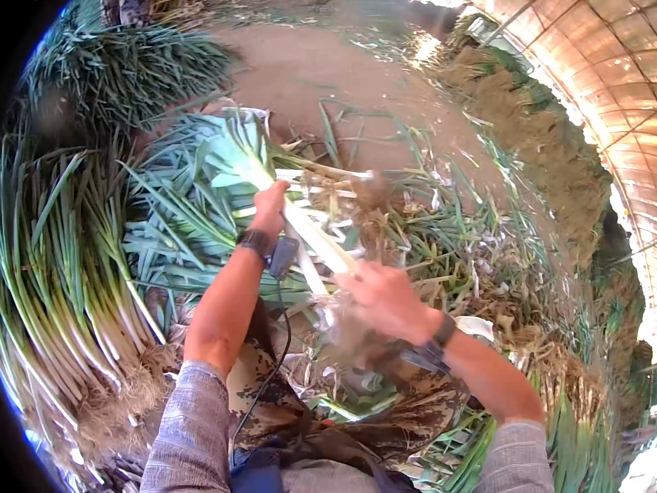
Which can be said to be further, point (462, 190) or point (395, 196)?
point (462, 190)

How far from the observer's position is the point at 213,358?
0.26 metres

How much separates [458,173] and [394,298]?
1.58 meters

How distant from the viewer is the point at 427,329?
31.5 cm

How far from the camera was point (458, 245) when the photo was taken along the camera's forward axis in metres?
1.27

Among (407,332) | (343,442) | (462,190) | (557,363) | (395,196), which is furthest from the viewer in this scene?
(462,190)

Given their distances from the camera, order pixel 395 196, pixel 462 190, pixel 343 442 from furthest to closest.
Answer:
pixel 462 190, pixel 395 196, pixel 343 442

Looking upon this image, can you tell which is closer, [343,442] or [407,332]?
[407,332]

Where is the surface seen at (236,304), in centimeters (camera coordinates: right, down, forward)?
(-13.0, 7.9, 33.1)

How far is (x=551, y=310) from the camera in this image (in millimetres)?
1418

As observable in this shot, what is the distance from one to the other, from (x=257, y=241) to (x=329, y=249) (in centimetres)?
11.6

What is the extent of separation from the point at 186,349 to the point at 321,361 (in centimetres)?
66.6

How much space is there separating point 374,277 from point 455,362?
178 mm

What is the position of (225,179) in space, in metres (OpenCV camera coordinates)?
(-0.281, -0.176, 0.622)

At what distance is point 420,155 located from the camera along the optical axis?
1508 millimetres

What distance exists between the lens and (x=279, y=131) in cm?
116.0

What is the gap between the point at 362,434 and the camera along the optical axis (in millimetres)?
444

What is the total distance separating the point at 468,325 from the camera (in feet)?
2.41

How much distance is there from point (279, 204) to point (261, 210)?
38mm

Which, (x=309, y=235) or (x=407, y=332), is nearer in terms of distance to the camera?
(x=407, y=332)

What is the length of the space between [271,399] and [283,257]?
0.883 feet

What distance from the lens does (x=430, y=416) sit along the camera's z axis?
44.5 cm

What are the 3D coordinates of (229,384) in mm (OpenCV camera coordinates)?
(-177, 231, 361)
